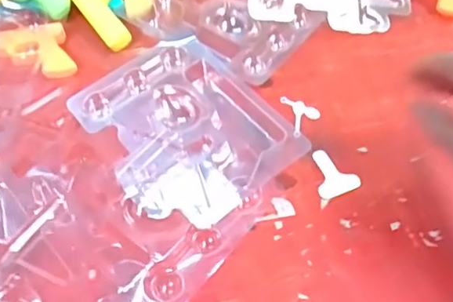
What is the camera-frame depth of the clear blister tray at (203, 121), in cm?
44.4
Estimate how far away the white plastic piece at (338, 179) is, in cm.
43.5
